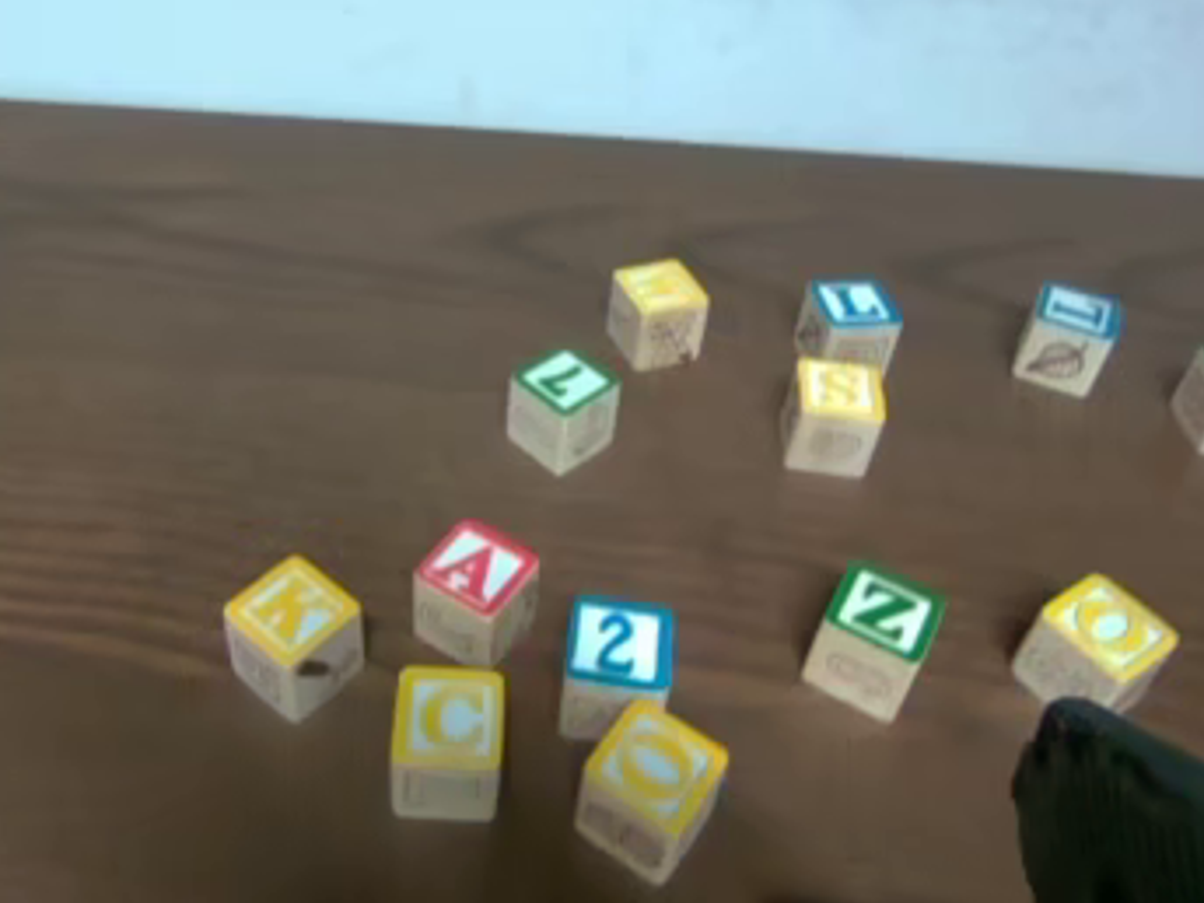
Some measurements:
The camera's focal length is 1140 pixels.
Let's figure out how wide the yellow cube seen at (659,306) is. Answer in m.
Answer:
0.038 m, roughly.
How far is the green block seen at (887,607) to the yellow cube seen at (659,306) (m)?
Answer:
Best guess: 0.154 m.
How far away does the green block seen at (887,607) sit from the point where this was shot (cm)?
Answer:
About 34.2 cm from the camera.
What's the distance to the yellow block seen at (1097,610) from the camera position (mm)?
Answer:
Depth: 343 mm.
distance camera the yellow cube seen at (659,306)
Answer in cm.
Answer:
Around 45.1 cm.
